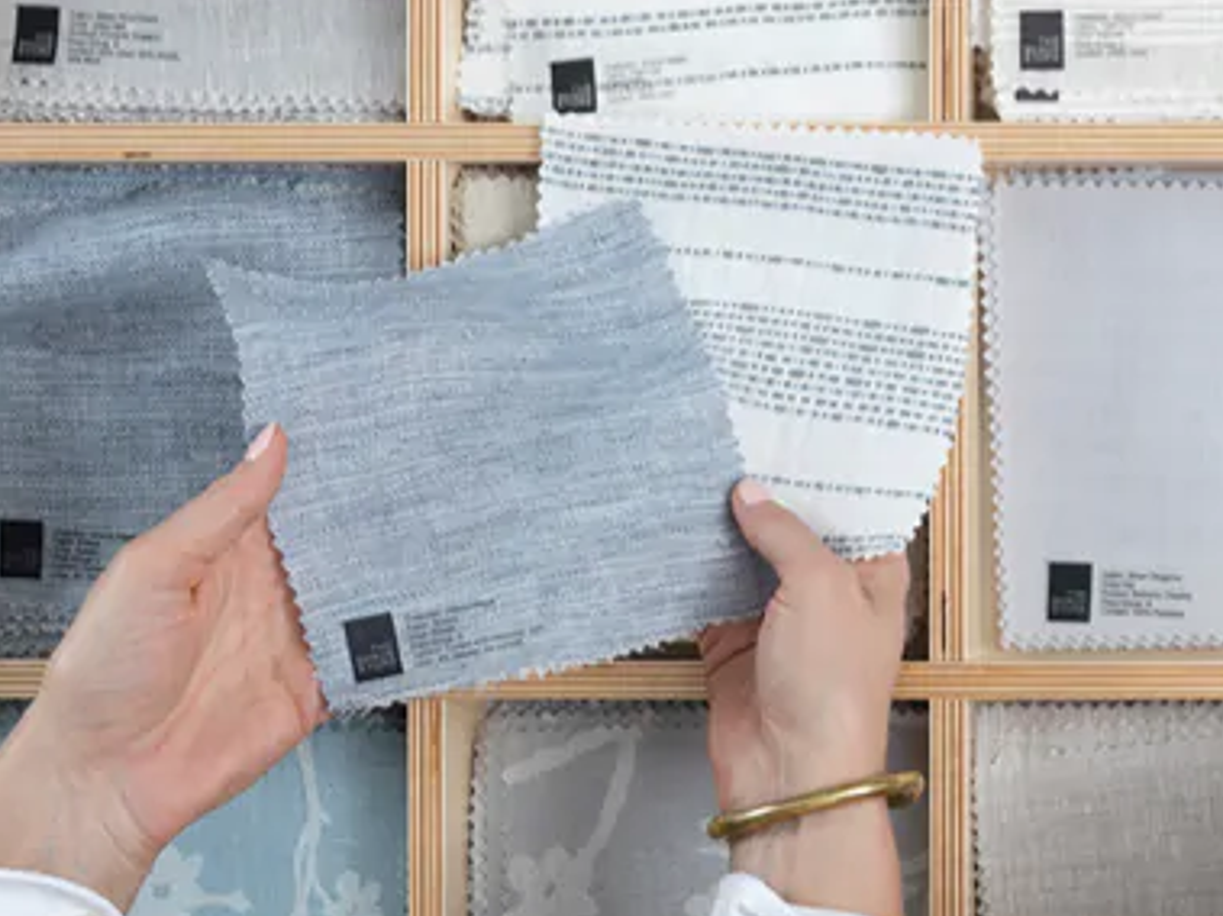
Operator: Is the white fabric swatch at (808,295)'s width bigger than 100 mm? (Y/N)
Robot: Y
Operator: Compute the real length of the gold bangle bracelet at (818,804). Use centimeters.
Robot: 6.5 cm
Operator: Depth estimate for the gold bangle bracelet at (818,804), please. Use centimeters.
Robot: 74.9 cm
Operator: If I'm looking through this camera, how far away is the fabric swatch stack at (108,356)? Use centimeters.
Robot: 82.9 cm
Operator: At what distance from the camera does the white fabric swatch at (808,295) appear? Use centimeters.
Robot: 79.4 cm
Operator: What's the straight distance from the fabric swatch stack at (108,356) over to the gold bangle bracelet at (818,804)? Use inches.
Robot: 10.5 in
